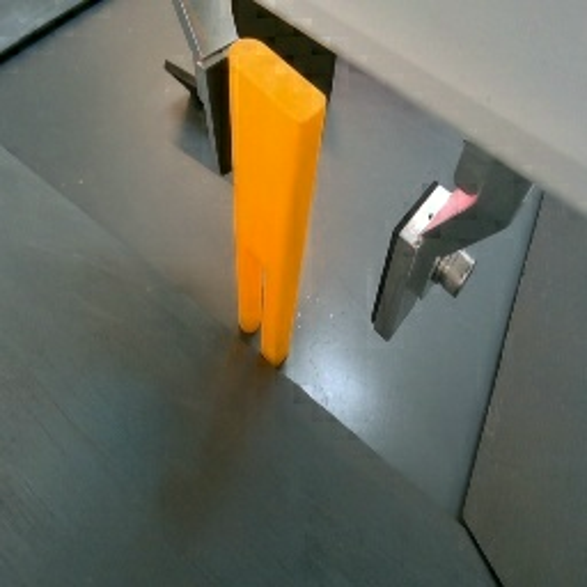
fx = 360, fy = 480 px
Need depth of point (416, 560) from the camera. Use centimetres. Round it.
16 centimetres
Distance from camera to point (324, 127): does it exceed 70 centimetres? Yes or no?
No
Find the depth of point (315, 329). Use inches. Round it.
10 inches
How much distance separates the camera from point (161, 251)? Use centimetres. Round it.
27 centimetres
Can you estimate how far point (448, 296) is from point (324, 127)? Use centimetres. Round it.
17 centimetres
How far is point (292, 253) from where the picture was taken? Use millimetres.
163 millimetres
